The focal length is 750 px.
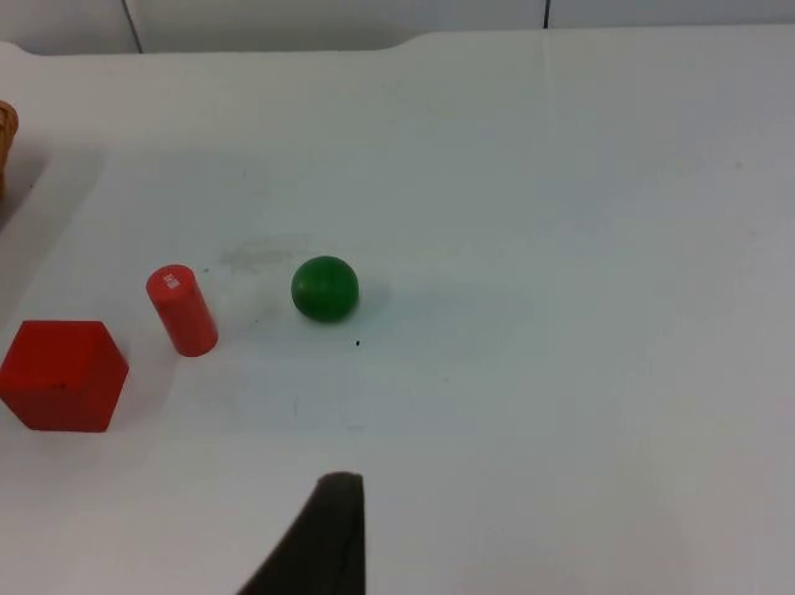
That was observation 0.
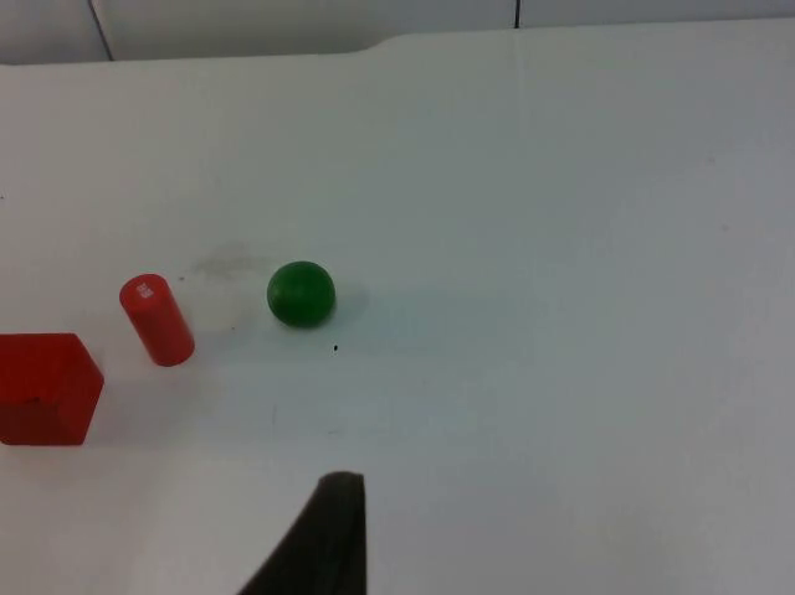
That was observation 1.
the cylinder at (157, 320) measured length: 6.5 cm
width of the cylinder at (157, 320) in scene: 2.8 cm
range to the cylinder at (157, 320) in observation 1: 45.5 cm
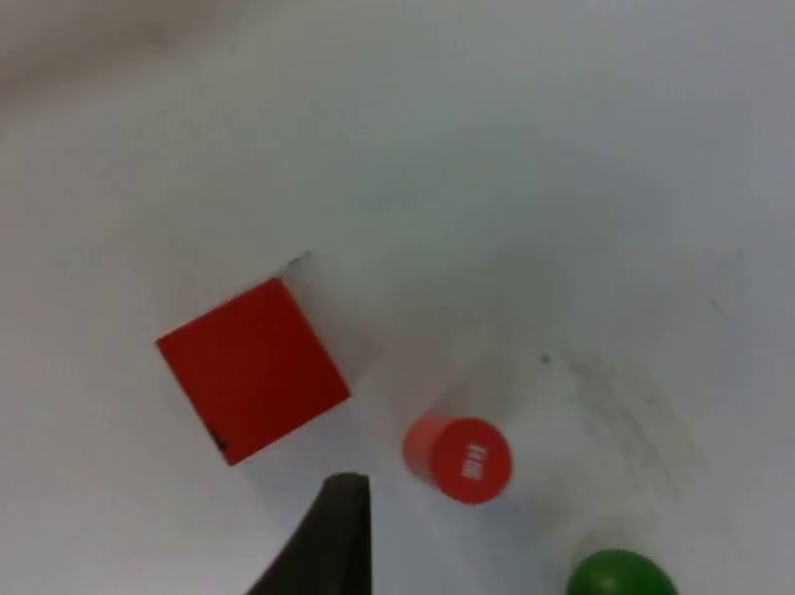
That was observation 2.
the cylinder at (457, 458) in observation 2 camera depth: 25.5 cm
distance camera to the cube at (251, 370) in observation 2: 25.7 cm
